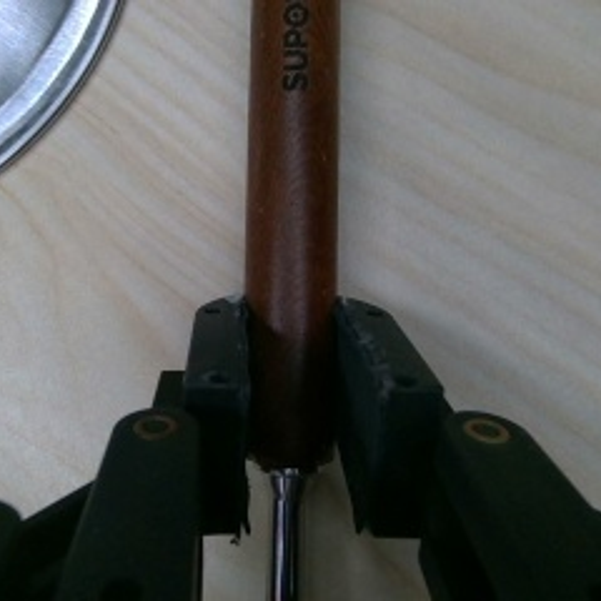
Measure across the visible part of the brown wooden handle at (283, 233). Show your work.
Real span: about 1.4 cm
Edge pixels: (246, 233), (334, 234)
Span in pixels = sqrt((334 - 246)^2 + (234 - 233)^2) = 88 px
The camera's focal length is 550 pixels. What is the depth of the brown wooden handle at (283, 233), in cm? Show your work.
Depth = focal length * real span / span in pixels = 550 * 1.4 / 88 = 8.8 cm
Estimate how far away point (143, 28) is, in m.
0.12
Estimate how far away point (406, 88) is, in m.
0.12
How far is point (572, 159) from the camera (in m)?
0.11
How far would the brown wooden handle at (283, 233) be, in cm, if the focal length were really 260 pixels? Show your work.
Depth = focal length * real span / span in pixels = 260 * 1.4 / 88 = 4.1 cm
